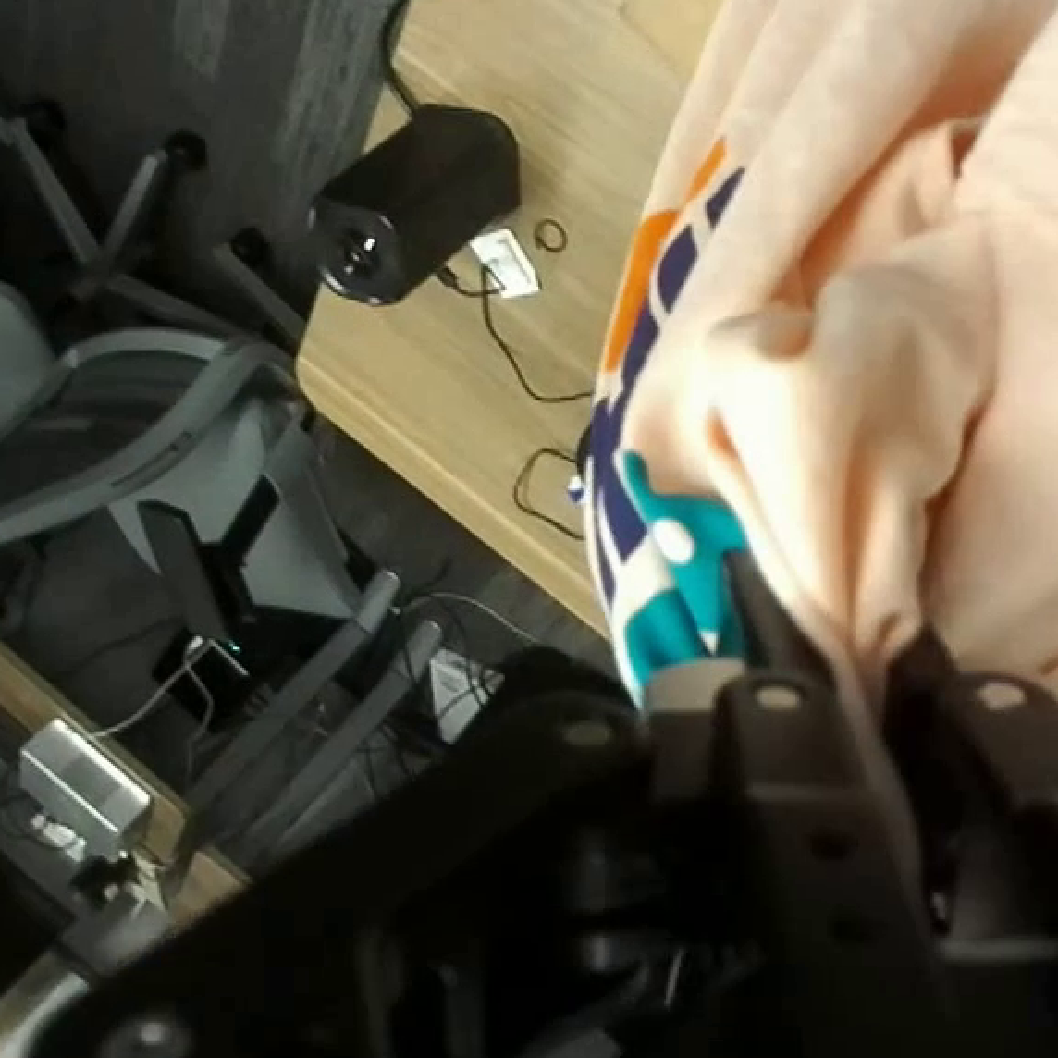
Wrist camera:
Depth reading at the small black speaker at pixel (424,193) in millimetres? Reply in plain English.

Measured from the camera, the small black speaker at pixel (424,193) is 1083 millimetres away.

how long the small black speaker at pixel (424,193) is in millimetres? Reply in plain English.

A ruler laid along the small black speaker at pixel (424,193) would read about 199 millimetres.

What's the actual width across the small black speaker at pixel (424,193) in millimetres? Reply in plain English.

The small black speaker at pixel (424,193) is roughly 106 millimetres across.

